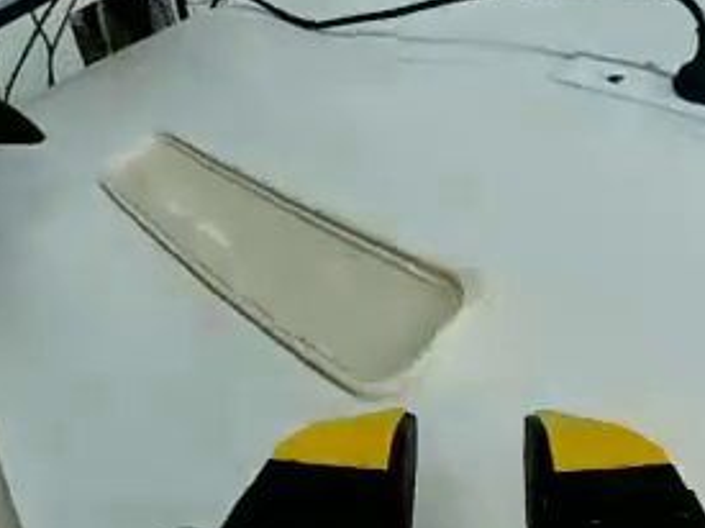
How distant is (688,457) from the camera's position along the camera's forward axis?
4.75 inches

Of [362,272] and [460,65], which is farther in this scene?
[460,65]

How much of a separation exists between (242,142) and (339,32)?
0.17 meters

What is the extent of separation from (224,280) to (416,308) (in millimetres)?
81

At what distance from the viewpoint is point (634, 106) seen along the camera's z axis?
251 millimetres

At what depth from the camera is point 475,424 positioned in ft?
0.49

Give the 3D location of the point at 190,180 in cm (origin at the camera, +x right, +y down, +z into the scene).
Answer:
(-8.8, -4.1, 28.1)

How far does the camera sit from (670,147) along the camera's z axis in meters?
0.22

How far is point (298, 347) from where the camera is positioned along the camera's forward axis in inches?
7.26

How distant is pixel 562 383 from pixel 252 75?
32.0 cm

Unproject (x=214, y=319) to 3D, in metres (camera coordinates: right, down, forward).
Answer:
(-0.054, 0.022, 0.203)

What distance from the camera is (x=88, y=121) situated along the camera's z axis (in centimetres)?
38.6

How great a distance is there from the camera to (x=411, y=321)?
182mm

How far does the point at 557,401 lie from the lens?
0.15m

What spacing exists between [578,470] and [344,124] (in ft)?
0.80

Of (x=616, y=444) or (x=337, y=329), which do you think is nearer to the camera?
(x=616, y=444)

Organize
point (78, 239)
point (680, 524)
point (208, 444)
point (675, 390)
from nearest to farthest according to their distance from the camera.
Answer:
point (680, 524) < point (675, 390) < point (208, 444) < point (78, 239)

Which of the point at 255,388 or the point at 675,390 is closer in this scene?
the point at 675,390

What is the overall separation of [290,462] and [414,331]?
0.09 m

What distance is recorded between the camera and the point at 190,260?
231 millimetres

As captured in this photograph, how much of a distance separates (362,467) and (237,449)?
0.08m

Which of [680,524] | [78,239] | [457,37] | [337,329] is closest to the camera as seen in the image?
[680,524]

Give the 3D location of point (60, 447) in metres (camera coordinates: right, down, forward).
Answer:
(-0.109, 0.070, 0.169)
